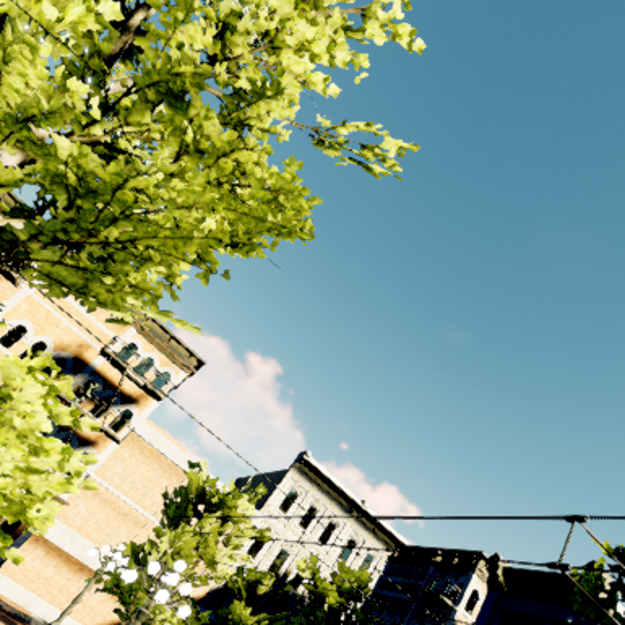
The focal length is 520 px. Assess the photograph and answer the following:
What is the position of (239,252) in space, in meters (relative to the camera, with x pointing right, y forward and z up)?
(-0.69, 5.68, 0.56)

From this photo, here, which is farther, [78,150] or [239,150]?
[239,150]

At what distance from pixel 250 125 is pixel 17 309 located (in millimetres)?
22503

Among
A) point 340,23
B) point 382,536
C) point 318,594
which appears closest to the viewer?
point 340,23

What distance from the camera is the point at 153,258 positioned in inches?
212

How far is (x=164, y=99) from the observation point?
16.7 feet

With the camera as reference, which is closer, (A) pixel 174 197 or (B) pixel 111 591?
(A) pixel 174 197

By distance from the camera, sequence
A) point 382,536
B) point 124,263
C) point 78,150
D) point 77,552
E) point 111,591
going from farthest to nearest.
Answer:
1. point 382,536
2. point 77,552
3. point 111,591
4. point 124,263
5. point 78,150

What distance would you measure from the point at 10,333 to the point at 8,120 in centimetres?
2263

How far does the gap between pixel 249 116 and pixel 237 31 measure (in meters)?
1.48

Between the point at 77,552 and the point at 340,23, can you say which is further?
the point at 77,552

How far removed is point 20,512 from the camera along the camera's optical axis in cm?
443

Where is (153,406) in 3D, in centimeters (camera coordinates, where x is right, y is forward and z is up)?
(-719, 2522, -461)

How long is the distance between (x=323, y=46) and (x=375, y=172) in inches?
62.4

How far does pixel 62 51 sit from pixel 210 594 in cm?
2815

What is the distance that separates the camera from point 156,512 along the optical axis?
2590 centimetres

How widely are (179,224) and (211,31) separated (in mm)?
1574

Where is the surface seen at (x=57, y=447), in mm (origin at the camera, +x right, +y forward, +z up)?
(-1962, 4327, -1102)

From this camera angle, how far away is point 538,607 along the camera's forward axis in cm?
1750

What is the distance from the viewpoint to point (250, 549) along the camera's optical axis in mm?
28194

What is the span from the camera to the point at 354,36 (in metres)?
7.27

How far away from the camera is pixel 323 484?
1220 inches

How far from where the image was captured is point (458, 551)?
2332 cm
